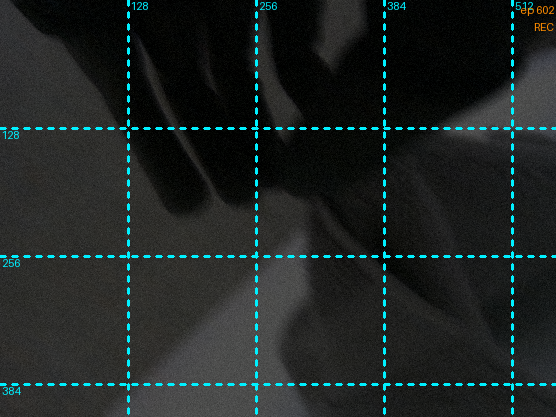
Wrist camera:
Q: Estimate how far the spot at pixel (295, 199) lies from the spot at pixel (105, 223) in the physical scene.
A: That's roughly 39.0 centimeters.
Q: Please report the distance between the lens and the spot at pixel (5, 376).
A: About 59.1 centimeters.
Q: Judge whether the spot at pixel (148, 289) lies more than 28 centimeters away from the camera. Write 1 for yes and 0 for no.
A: 1
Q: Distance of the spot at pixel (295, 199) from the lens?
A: About 79.4 centimeters from the camera.
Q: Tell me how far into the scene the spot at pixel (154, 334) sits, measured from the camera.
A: About 68.1 centimeters.
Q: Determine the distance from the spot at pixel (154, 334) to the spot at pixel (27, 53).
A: I'd say 55.4 centimeters.
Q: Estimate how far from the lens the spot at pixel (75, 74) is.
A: Its depth is about 63.2 centimeters.
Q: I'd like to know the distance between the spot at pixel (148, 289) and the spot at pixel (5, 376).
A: About 26.2 centimeters apart.
